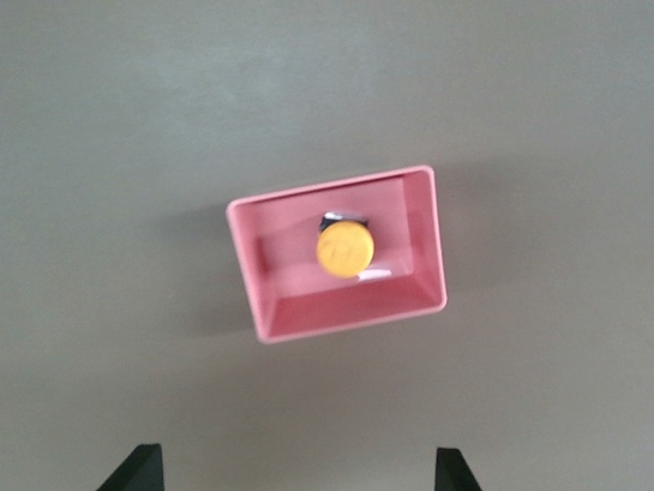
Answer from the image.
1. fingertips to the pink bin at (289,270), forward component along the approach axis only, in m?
0.249
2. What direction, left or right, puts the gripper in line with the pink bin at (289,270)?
left
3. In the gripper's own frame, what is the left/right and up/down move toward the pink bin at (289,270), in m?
0.026 to the left, 0.048 up
